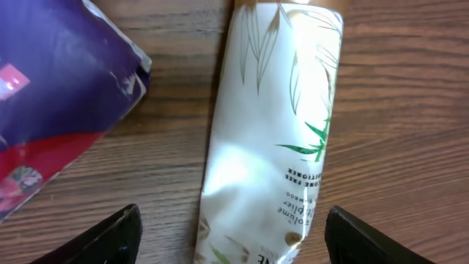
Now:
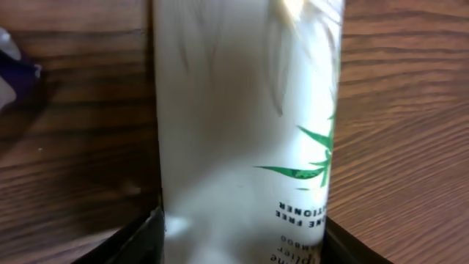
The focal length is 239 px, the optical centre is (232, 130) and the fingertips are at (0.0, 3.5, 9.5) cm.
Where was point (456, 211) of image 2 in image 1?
[458, 226]
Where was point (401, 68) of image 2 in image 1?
[401, 92]
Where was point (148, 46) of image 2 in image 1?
[219, 50]
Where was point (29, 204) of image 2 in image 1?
[128, 158]
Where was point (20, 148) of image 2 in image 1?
[129, 122]
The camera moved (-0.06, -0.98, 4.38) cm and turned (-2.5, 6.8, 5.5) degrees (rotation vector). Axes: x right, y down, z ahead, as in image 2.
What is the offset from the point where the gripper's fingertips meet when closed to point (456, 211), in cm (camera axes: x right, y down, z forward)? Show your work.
In image 1: (458, 226)
Lens distortion: small
With the camera's turn undone = (458, 226) rotated by (2.5, -6.8, -5.5) degrees = (413, 187)
Shift in x = 413 - 456 = -43 px
Pixels from centre = 413 - 232 = 181 px
Depth = (focal length * move right - pixels from centre * move ahead) / shift = (239 * (-0.06) - 181 * 4.38) / (-43) = (-14.34 - 792.78) / (-43) = -807.12 / (-43) = 18.8 cm
Right of the camera ~ 17.8 cm
Down from the camera ~ 6.4 cm
From the fingertips = (right, down, depth) - fingertips = (17.8, 6.4, 18.8) - (0.0, 3.5, 9.5) = (17.8, 2.9, 9.3) cm
Between the fingers? no
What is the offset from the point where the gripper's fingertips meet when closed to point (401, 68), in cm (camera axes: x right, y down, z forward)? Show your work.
In image 1: (401, 92)
Lens distortion: small
With the camera's turn undone = (401, 92) rotated by (2.5, -6.8, -5.5) degrees = (358, 71)
Shift in x = 358 - 401 = -43 px
Pixels from centre = 358 - 232 = 126 px
Depth = (focal length * move right - pixels from centre * move ahead) / shift = (239 * (-0.06) - 126 * 4.38) / (-43) = (-14.34 - 551.88) / (-43) = -566.22 / (-43) = 13.2 cm
Right of the camera ~ 9.5 cm
Down from the camera ~ -3.5 cm
From the fingertips = (right, down, depth) - fingertips = (9.5, -3.5, 13.2) - (0.0, 3.5, 9.5) = (9.5, -7.0, 3.7) cm
Between the fingers? no
